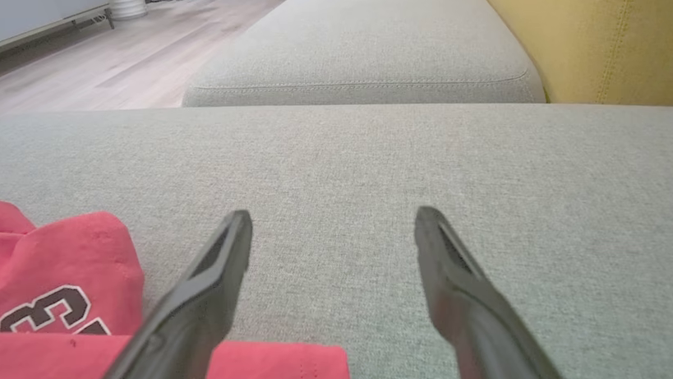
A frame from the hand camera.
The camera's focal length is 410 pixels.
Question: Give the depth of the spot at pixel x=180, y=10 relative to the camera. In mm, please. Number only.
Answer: 3286

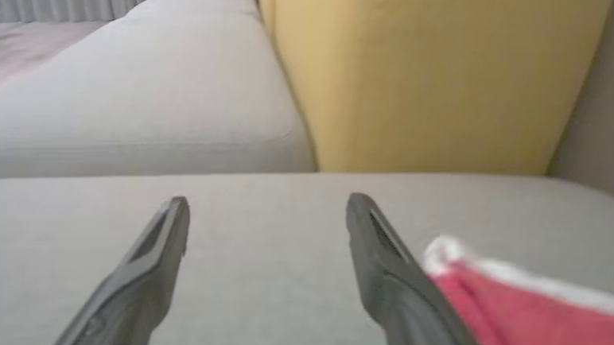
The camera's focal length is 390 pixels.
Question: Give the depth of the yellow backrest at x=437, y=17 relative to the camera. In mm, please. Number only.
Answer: 440

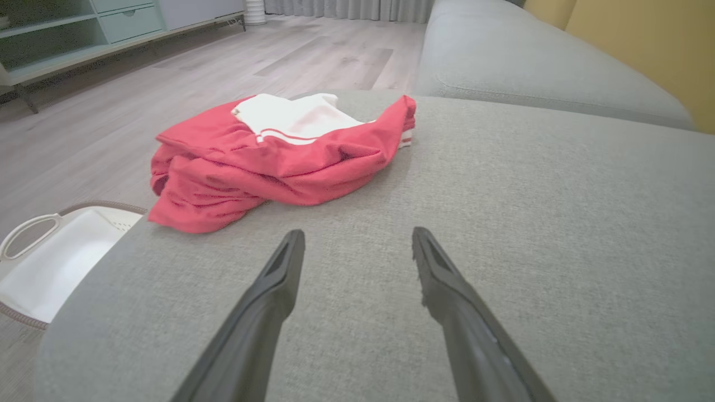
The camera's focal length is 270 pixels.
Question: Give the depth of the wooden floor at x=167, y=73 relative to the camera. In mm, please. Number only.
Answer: 1622

